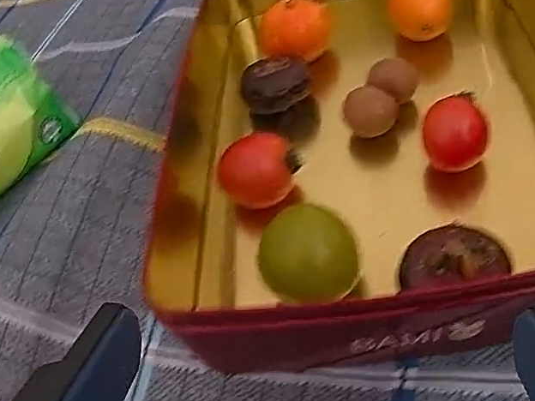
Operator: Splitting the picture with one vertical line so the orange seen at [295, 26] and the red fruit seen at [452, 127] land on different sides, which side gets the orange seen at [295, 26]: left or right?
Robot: left
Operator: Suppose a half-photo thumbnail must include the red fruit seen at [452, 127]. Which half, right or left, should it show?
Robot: right
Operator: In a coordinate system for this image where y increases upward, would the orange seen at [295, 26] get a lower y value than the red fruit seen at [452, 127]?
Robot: no
